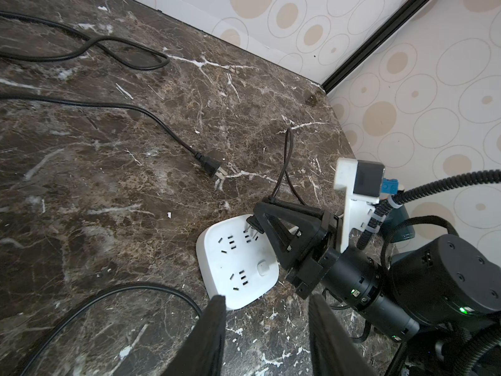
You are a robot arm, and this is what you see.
tcp to the socket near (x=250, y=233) along the approach axis, how far
Round it. Answer: 17 centimeters
Determine the left-right offset of the socket from the fingertips. Round it. Answer: Left 2 centimeters
